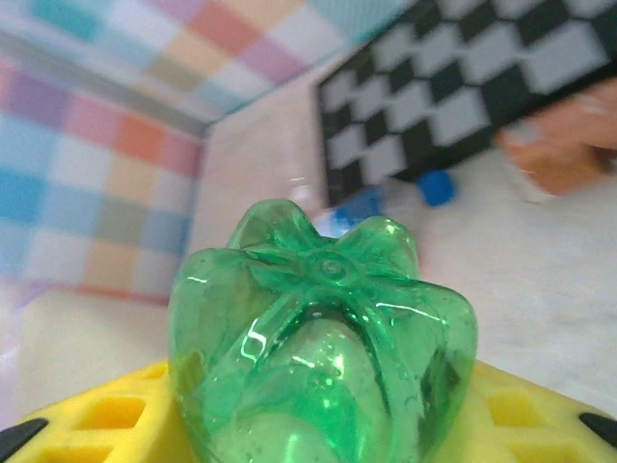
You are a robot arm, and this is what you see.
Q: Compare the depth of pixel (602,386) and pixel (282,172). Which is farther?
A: pixel (282,172)
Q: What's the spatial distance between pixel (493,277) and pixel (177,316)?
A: 30.2 cm
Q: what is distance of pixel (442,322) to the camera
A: 6.3 cm
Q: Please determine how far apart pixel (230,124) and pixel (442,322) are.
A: 73.2 cm
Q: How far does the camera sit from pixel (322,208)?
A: 45.6 cm
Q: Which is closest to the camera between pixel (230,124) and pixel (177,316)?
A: pixel (177,316)
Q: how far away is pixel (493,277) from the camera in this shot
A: 30.8 cm
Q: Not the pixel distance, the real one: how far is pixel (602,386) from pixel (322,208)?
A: 30.1 cm
